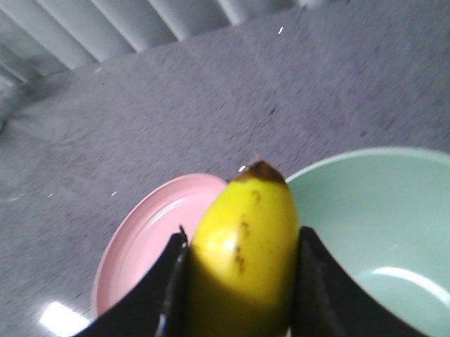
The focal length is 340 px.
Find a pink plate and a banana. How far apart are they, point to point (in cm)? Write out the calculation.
Pink plate: at (178, 203), depth ≈ 43.1 cm
Banana: at (242, 252), depth ≈ 9.2 cm
Offset in the image plane ≈ 7.1 cm
Depth offset = 43.1 - 9.2 = 33.9 cm
Distance = √(offset in the image plane² + depth offset²) = √(7.1² + 33.9²) = 34.6 cm
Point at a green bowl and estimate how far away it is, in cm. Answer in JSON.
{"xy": [375, 203], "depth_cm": 25.2}
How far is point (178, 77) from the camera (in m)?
0.633
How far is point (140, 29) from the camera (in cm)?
71.5
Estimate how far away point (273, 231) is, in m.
0.095
